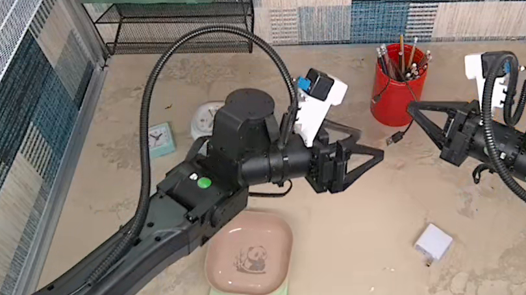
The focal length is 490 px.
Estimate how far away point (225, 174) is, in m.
0.579
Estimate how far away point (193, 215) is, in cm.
51.8
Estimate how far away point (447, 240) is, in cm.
89.0
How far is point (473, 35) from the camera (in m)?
1.270
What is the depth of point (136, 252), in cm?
48.1
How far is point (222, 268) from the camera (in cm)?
84.4
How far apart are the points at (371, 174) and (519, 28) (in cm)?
57.0
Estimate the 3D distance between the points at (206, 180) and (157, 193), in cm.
5.3
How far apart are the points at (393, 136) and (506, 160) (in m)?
0.162
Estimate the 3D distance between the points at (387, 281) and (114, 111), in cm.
70.1
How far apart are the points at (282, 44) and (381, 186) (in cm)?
46.8
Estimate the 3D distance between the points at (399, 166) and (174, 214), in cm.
59.6
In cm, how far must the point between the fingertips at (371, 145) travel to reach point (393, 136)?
4.4
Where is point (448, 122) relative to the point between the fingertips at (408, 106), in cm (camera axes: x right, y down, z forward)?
4.6, 2.0, -3.9
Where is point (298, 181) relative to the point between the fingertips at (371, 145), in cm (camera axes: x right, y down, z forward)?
-10.0, 4.4, -4.0
